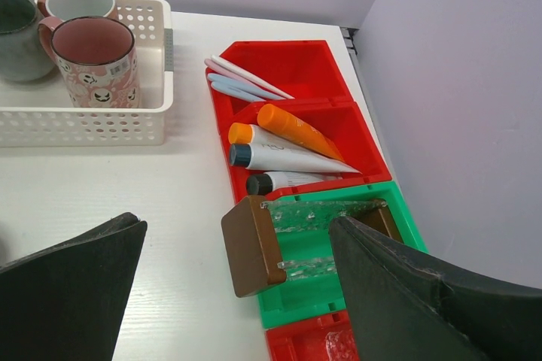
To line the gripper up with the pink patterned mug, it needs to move 16.5 centimeters to the left.
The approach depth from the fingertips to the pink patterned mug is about 25.5 centimeters.
